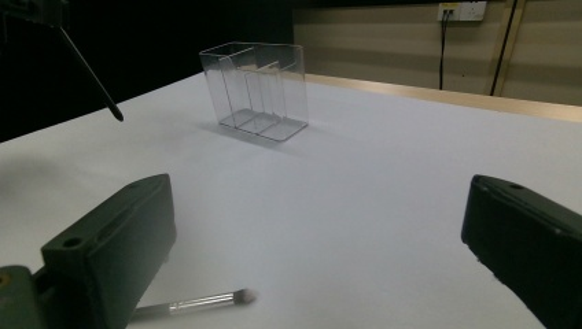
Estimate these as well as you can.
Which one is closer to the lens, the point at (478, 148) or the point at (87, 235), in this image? the point at (87, 235)
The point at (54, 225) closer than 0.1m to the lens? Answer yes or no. no
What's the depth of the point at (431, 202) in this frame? 0.25m
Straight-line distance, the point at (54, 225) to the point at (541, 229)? 0.36m
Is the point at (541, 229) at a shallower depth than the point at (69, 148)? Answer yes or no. yes
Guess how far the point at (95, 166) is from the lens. 0.37m
